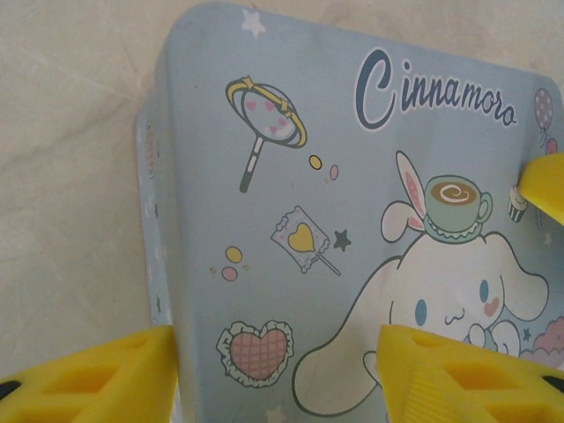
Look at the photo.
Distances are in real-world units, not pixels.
Q1. Now find how far pixel (130, 128) is from pixel (546, 48).
A1. 362 millimeters.

Q2. Pixel (418, 315) closer than 60 millimeters to the lens? Yes or no?
A2. No.

Q3. How far from the camera would you say pixel (455, 58) is?
A3. 114 millimeters.

Q4. please estimate depth for pixel (130, 128)
A4. 135 millimeters.

Q5. Estimate the camera's range to pixel (126, 308).
A5. 134 millimeters.

Q6. If you measured from the camera, would pixel (88, 60) or pixel (546, 48) be closer?
A6. Pixel (88, 60).

Q7. What is the Euclidean distance between pixel (88, 60) and pixel (418, 315)?
A7. 146 millimeters.

Q8. How far away does pixel (125, 397) sit from the point where this was shot?
A8. 61 millimeters.

